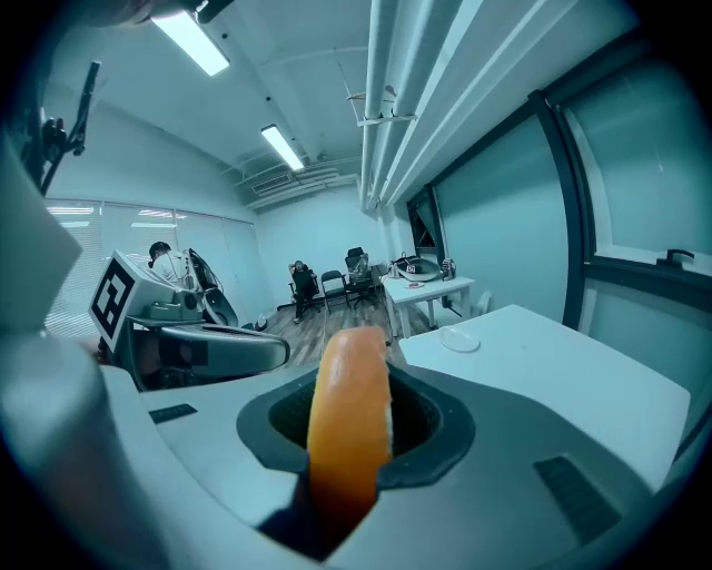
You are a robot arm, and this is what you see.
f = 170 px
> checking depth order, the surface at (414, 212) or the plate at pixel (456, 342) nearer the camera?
plate at pixel (456, 342)
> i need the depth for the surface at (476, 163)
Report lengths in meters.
1.021
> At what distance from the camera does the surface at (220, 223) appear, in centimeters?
260.0
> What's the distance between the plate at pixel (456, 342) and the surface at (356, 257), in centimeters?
310.2
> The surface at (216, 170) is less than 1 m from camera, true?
No
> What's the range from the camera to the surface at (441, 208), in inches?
72.6
